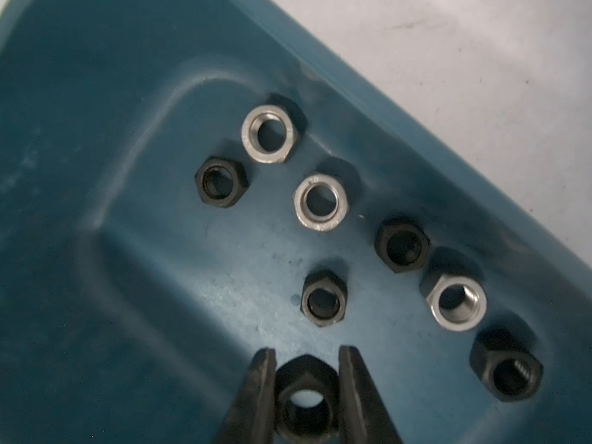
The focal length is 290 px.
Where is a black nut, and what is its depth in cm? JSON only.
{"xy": [221, 179], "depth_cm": 14.1}
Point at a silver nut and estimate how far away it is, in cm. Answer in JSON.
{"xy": [267, 112], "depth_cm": 12.7}
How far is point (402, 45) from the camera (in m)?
0.13
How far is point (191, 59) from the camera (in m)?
0.13
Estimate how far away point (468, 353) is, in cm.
14.0
